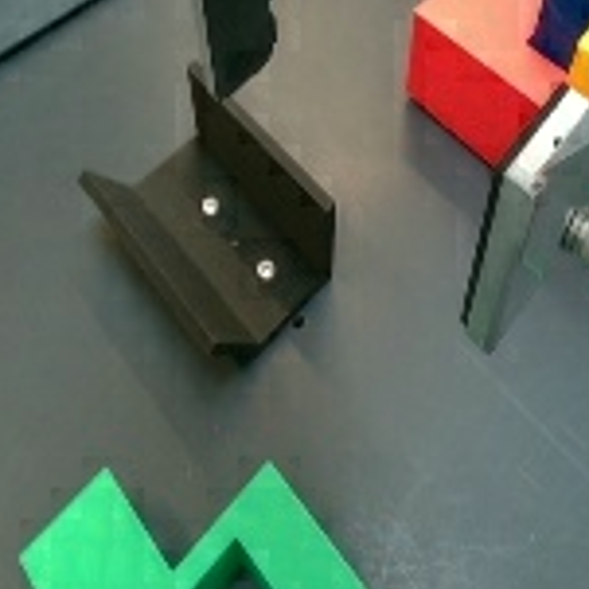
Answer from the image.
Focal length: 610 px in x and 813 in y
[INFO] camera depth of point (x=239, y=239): 36 centimeters.
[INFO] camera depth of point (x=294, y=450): 31 centimeters.
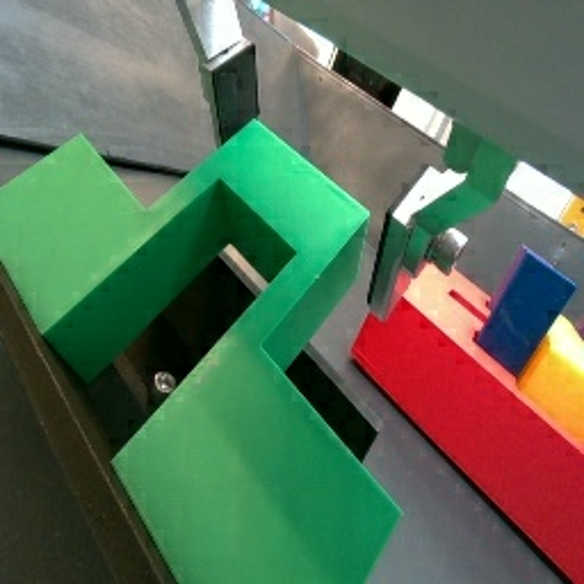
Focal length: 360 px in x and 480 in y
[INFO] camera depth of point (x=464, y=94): 6 centimeters.
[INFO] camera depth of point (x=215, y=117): 15 centimeters.
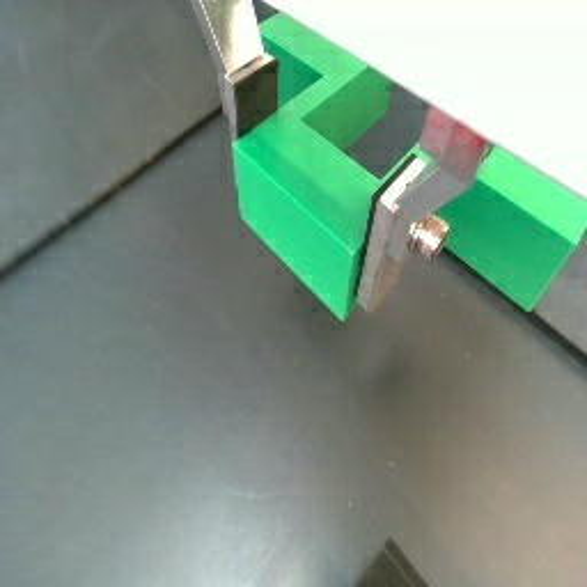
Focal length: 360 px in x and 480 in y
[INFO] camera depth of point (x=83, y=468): 20 centimeters.
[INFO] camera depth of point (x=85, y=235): 28 centimeters.
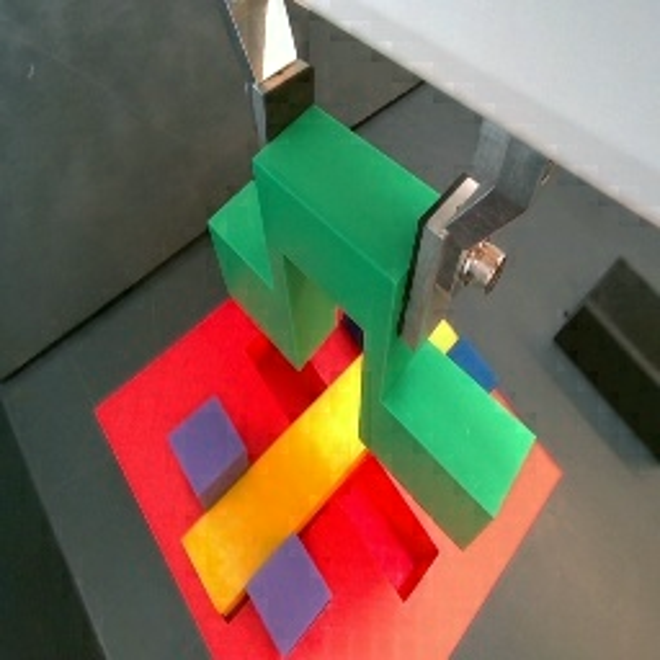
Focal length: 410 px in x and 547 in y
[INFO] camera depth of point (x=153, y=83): 34 centimeters.
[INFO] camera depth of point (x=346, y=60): 44 centimeters.
